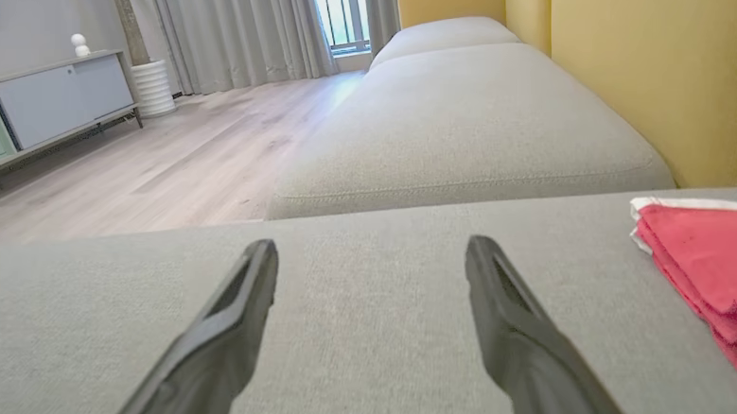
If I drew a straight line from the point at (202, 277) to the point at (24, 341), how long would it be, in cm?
13.4 cm
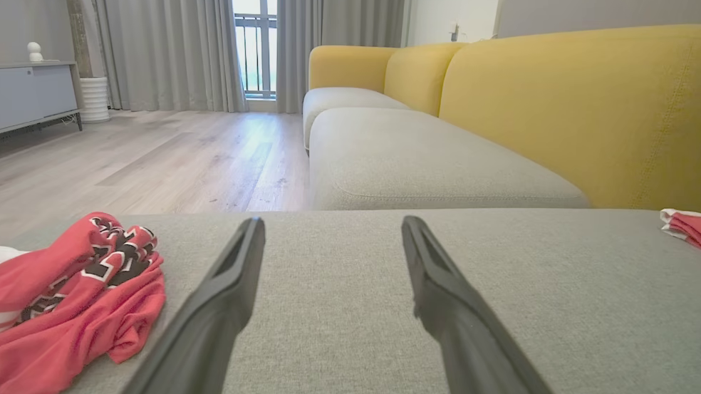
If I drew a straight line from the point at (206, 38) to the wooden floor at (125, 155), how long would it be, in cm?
194.1 cm
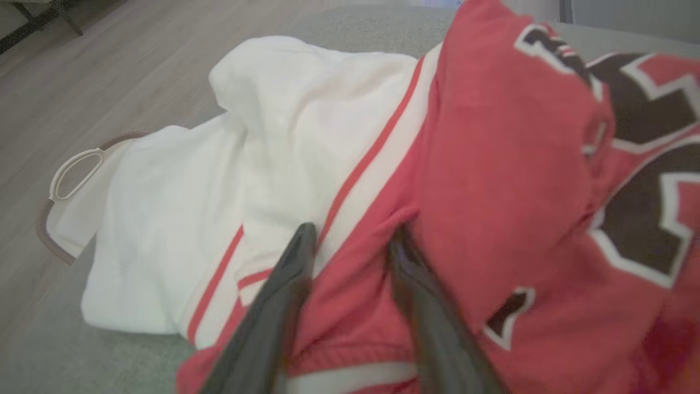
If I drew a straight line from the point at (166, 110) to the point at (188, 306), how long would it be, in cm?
87.7 cm
